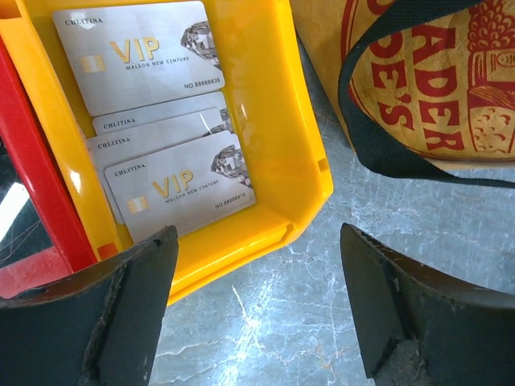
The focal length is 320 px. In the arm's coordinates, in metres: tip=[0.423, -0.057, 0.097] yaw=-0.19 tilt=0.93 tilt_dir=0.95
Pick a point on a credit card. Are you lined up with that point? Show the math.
Credit card: pixel (188, 185)
Where the gripper would land if lowered straight down: (203, 218)
Gap right in the picture ≈ -0.010 m
Gap up in the picture ≈ 0.022 m
Picture right, in the arm's axes = (cos(yaw), sin(yaw)) = (cos(-0.19), sin(-0.19)) = (0.982, -0.189)
Picture up, in the arm's axes = (-sin(yaw), cos(yaw)) = (0.189, 0.982)
Move = gap right × picture right + gap up × picture up = -0.010 × (0.982, -0.189) + 0.022 × (0.189, 0.982) = (-0.006, 0.023) m
Target = tip + move = (0.423, -0.057) + (-0.006, 0.023) = (0.417, -0.034) m
Length of the move = √((-0.006)² + 0.023²) = 0.024 m
Lined up (within 0.02 m)? 0.024 ≥ 0.02, so no
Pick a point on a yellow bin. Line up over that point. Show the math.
Yellow bin: pixel (265, 92)
Where the gripper would land if lowered straight down: (203, 218)
Gap right in the picture ≈ 0.023 m
Gap up in the picture ≈ 0.077 m
Picture right, in the arm's axes = (cos(yaw), sin(yaw)) = (cos(-0.19), sin(-0.19)) = (0.982, -0.189)
Picture up, in the arm's axes = (-sin(yaw), cos(yaw)) = (0.189, 0.982)
Move = gap right × picture right + gap up × picture up = 0.023 × (0.982, -0.189) + 0.077 × (0.189, 0.982) = (0.037, 0.071) m
Target = tip + move = (0.423, -0.057) + (0.037, 0.071) = (0.460, 0.014) m
Length of the move = √(0.037² + 0.071²) = 0.080 m
Lined up before the move (within 0.02 m)? 0.080 ≥ 0.02, so no
